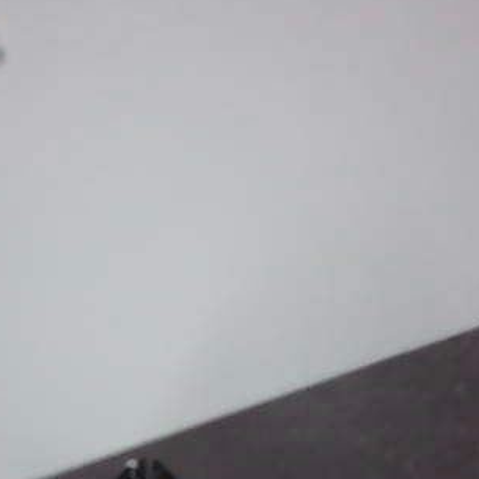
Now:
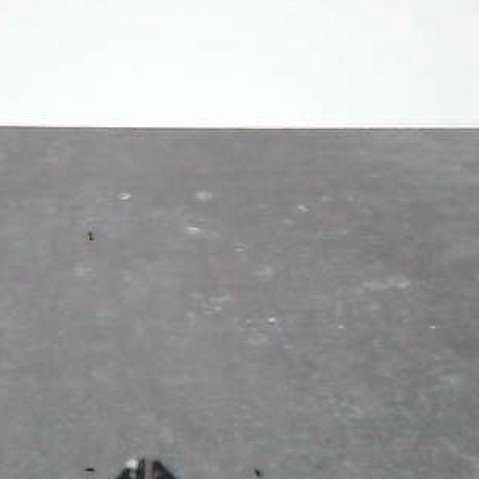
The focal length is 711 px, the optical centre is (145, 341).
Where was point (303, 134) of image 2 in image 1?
[211, 434]
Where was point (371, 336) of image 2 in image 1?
out of view
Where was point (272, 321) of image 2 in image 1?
out of view
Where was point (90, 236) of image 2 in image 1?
out of view
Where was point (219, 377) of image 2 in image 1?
out of view
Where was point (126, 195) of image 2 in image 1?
out of view
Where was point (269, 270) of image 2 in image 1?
out of view
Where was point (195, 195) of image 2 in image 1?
out of view
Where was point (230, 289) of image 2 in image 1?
out of view
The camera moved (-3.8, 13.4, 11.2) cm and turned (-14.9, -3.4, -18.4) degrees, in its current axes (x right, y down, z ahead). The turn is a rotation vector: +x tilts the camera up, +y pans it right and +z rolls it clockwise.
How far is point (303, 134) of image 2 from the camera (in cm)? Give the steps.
In image 1: (211, 434)
Lens distortion: small
Without the rotation = (211, 434) rotated by (14.9, 3.4, 18.4) degrees = (250, 274)
Shift in y = 274 − 134 = 140 px
Pixels from centre = 274 − 341 = -67 px
Depth = (focal length × move down − pixels from centre × move ahead) / shift = (711 × 13.4 − (-67) × 11.2) / 140 = (9527.4 − (-750.4)) / 140 = 10277.8 / 140 = 73.4 cm
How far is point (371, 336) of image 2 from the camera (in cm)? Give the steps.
In image 1: out of view, so can't triangulate
Depth by eye ≈ 40.7 cm
